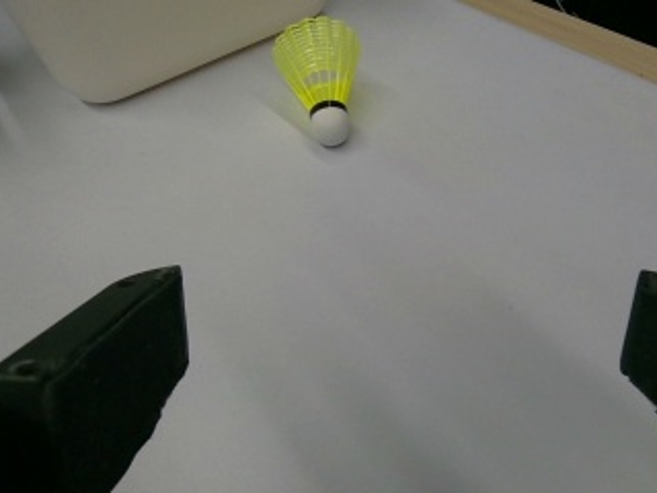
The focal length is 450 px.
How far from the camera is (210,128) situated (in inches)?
13.17

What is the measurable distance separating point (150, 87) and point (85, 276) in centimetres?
18.3

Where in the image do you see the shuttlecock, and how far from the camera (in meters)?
(323, 72), 0.301 meters

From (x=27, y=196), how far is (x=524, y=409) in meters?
0.324

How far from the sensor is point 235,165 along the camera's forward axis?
0.306m

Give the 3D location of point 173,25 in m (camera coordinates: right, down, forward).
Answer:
(-0.116, -0.166, 0.342)

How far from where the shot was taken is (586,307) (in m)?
0.213

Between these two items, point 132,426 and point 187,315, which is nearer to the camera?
point 132,426

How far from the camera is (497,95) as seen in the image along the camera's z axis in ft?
1.080

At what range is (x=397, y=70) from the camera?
362mm

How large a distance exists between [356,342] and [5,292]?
0.650ft

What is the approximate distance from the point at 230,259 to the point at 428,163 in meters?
0.140

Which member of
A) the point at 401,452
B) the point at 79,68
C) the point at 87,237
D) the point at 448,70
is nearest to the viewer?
the point at 401,452

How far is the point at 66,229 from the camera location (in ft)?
0.934

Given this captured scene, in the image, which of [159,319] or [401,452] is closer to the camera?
[159,319]

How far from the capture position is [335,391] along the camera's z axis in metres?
0.202

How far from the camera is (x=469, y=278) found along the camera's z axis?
0.231m

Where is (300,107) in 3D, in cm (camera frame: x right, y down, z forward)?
(-2.0, -10.5, 34.1)
